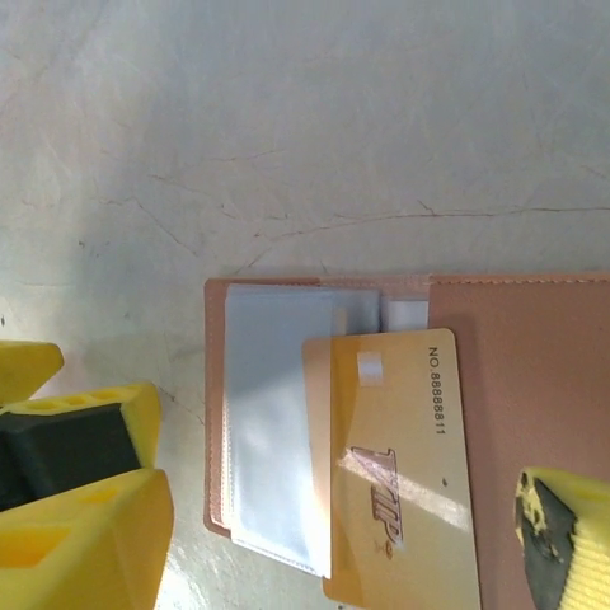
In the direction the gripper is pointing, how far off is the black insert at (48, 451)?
The black insert at (48, 451) is 5.6 centimeters ahead.

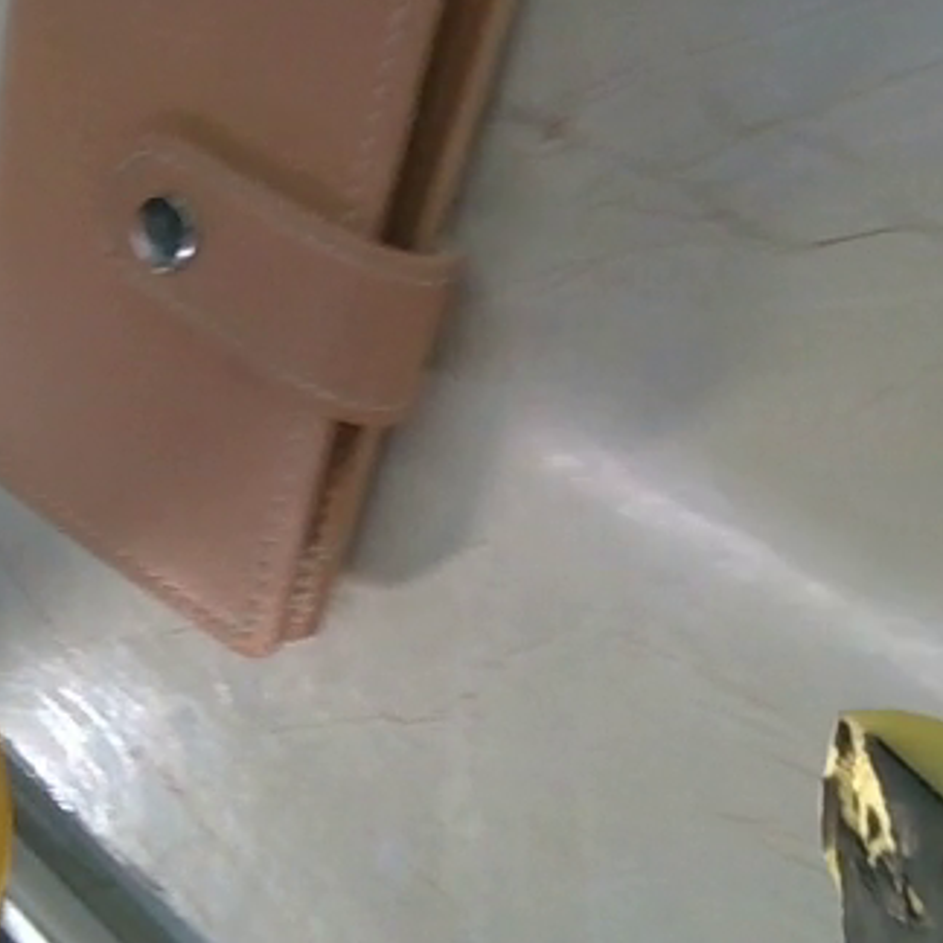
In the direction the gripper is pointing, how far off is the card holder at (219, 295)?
The card holder at (219, 295) is 6.1 centimeters ahead.

